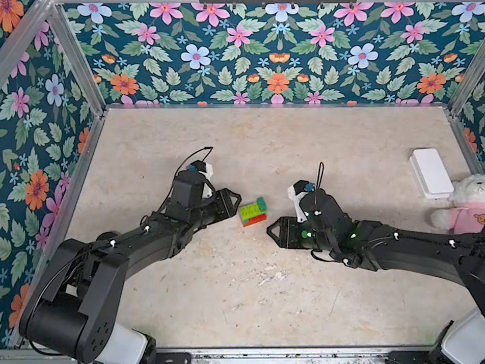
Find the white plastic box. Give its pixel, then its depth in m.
(428, 166), 1.017 m
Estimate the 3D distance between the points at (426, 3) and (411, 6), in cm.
3.6
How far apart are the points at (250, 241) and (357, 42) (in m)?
0.64
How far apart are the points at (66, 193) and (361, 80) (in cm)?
95.6
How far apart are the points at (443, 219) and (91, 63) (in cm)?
107.5
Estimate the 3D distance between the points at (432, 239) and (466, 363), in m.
0.25
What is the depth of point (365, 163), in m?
1.09
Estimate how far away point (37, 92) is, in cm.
95.6
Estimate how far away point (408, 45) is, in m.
1.09
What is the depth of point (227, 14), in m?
1.01
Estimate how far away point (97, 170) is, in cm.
107.8
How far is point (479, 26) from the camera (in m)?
1.04
